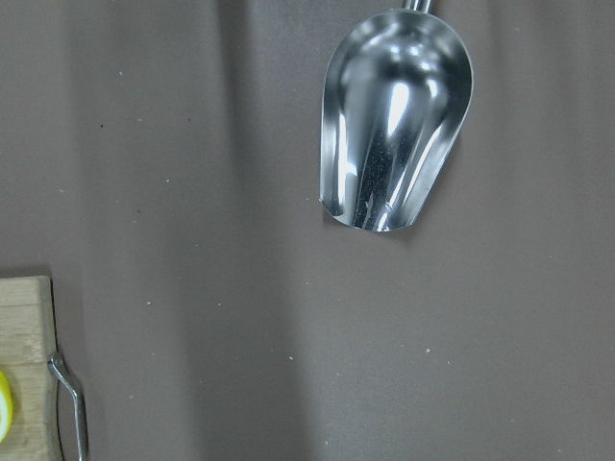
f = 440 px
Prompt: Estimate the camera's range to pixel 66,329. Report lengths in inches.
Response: 13.6 in

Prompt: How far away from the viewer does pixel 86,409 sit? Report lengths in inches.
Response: 13.6 in

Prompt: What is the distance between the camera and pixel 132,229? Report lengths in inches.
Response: 13.5 in

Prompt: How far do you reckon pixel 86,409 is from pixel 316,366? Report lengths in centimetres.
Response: 18.4 cm

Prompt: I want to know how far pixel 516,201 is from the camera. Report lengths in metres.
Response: 0.323 m

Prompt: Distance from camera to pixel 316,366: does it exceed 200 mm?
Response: Yes

